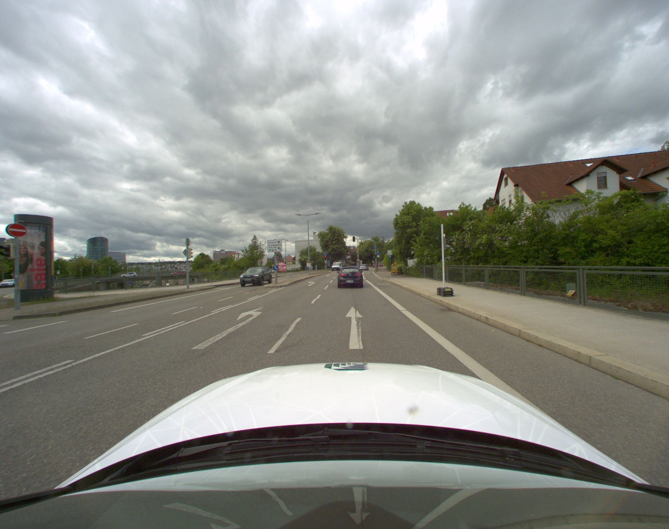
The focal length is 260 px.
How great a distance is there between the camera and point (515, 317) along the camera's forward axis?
636 centimetres

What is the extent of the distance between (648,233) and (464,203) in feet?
33.7

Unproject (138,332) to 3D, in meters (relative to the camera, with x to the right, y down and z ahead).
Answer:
(-4.85, 1.66, 6.70)

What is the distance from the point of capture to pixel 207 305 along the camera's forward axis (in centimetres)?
1180

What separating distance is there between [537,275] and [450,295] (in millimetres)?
11623

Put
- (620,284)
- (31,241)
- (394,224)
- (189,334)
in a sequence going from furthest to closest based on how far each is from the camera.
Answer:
1. (394,224)
2. (31,241)
3. (620,284)
4. (189,334)

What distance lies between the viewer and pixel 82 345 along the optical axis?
5757mm

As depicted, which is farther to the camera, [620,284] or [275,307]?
[620,284]

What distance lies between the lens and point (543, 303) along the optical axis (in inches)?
313

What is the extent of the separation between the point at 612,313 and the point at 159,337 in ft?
34.8

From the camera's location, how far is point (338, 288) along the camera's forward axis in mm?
17377

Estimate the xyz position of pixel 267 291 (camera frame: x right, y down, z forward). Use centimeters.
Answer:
(-426, 167, 1700)

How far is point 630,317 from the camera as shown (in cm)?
564

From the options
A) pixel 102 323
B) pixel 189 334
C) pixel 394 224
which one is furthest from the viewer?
pixel 394 224

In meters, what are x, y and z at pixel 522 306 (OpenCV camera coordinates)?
(5.58, 1.22, 7.67)

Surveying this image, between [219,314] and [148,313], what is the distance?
11.3ft

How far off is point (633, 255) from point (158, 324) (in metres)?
22.4

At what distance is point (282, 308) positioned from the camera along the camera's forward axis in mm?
9662

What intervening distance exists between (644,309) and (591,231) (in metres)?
12.1

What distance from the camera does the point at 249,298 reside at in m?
13.6

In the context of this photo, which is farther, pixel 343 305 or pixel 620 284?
pixel 620 284

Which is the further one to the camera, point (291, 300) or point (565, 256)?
point (565, 256)

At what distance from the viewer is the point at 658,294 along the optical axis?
1317 cm
